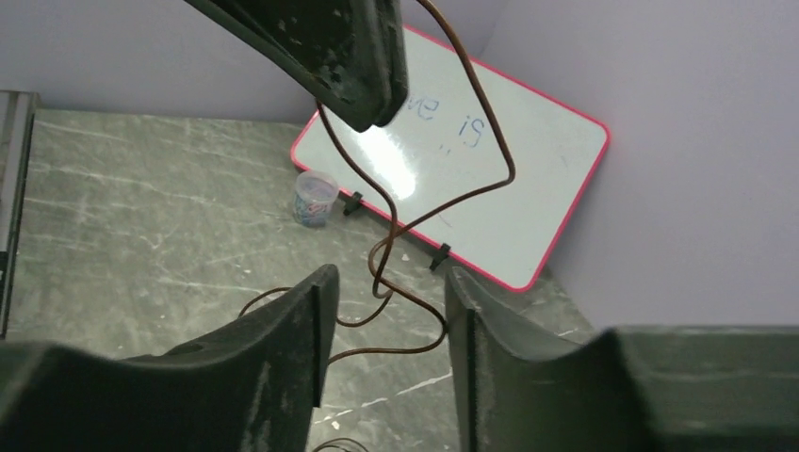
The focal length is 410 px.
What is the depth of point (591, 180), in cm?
65.2
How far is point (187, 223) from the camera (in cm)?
50.5
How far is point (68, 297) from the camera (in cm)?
39.6
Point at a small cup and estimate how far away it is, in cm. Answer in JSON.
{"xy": [315, 198], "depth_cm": 55.0}
